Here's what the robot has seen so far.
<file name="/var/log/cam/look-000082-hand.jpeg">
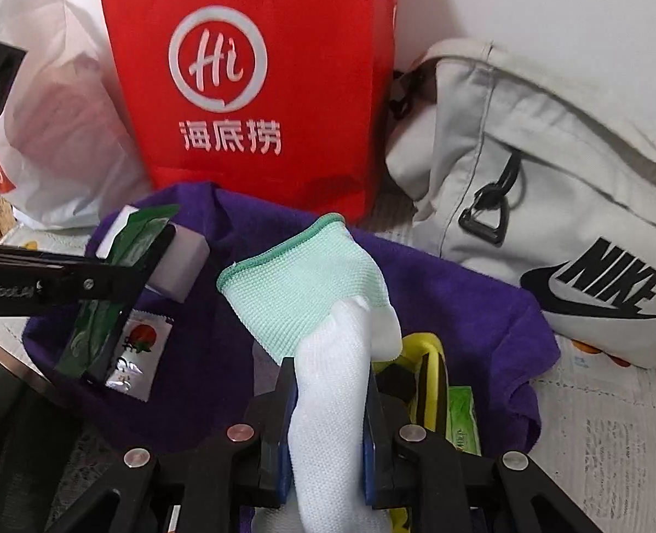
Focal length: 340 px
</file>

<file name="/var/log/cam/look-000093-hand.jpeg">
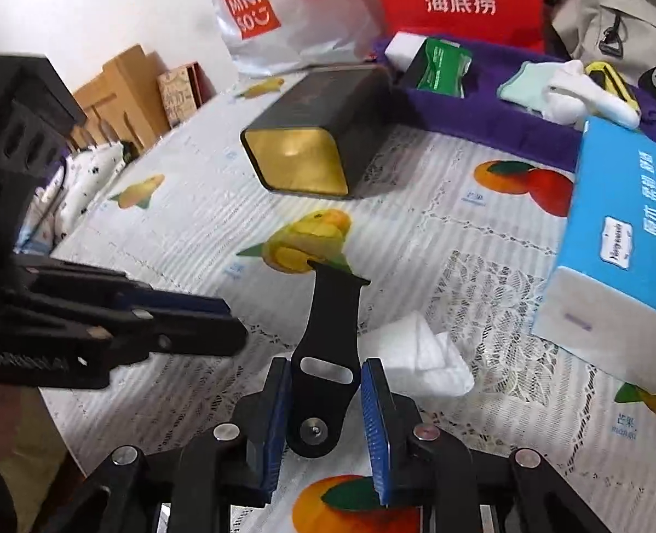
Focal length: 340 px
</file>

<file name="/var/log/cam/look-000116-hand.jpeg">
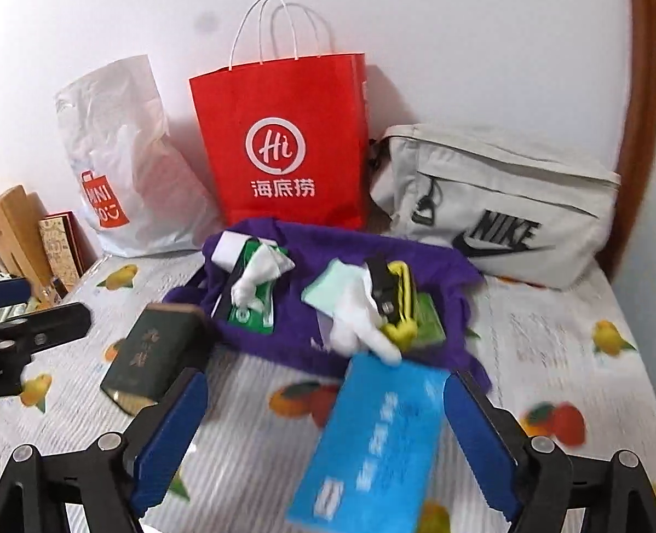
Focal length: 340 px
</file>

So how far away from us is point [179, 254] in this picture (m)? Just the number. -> 0.529
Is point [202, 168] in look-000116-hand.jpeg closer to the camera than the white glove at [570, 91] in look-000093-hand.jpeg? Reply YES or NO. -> NO
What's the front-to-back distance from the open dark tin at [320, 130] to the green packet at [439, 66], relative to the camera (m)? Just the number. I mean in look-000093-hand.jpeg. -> 0.103
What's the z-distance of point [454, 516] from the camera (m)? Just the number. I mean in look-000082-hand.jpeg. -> 0.047
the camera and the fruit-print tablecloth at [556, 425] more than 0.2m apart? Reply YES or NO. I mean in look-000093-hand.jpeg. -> NO
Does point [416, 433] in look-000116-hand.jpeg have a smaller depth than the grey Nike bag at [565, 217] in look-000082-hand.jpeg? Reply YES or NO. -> NO
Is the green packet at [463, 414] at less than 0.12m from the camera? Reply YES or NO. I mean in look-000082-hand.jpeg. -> NO
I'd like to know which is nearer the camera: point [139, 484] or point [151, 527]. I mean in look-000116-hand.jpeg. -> point [139, 484]
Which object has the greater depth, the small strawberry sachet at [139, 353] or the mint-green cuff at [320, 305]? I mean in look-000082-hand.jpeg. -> small strawberry sachet
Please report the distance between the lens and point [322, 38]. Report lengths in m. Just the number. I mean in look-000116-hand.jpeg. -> 0.440
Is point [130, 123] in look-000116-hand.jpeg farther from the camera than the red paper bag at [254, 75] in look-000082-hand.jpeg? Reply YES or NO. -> YES
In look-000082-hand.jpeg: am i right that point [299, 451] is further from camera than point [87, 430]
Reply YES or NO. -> NO
